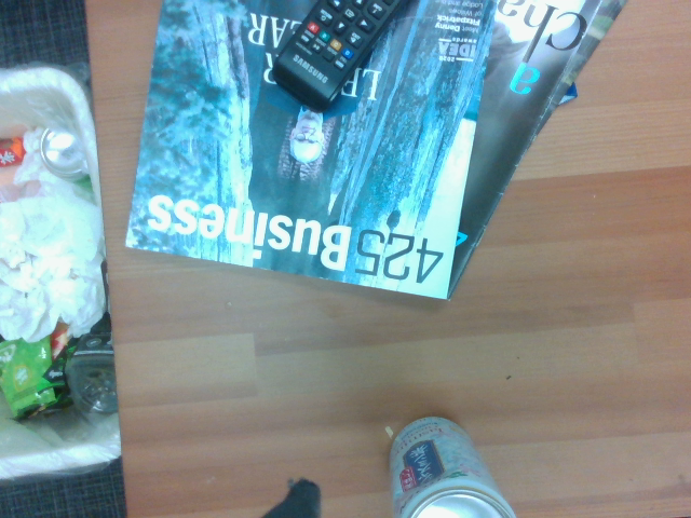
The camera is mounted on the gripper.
### distance camera the spot at (257, 192)
I need it in cm. Round it.
45 cm

### The bench at (324, 356) from the can at (451, 473), distance (cm)? Round it.
15 cm

### For the spot at (243, 168) and the spot at (470, 490), how much farther from the camera is the first (cm)? Round it.
14 cm

### Not the pixel distance, the real one: how far is the spot at (257, 192) from the spot at (243, 168) (cm)? Round it.
2 cm

### which one is more distant the can at (451, 473) or the bench at (324, 356)
the bench

### I want to know how far the spot at (569, 417) is from the spot at (255, 383). I need it in cm. Round it.
22 cm

### dist the spot at (343, 223) to the spot at (470, 490) (cm)? Round it.
20 cm

### What's the range from the camera to the spot at (225, 356) (cm)? Round it.
45 cm

